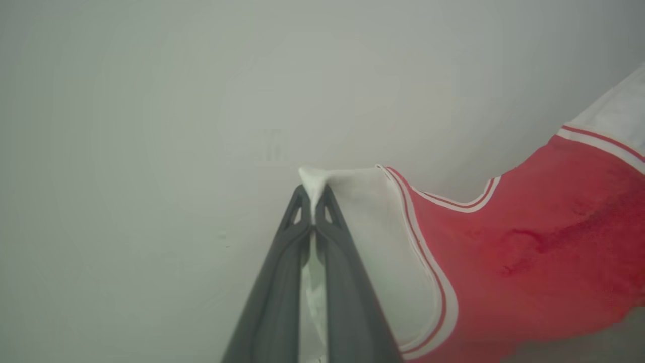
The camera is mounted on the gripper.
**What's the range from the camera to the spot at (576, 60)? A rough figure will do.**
14 inches

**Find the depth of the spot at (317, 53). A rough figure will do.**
12 inches

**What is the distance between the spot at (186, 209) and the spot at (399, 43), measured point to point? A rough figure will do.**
14 inches

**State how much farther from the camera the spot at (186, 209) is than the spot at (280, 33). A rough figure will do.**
2 inches

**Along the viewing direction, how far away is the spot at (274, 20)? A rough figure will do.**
11 inches

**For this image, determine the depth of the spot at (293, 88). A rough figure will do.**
12 inches

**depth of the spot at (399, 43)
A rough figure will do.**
12 inches

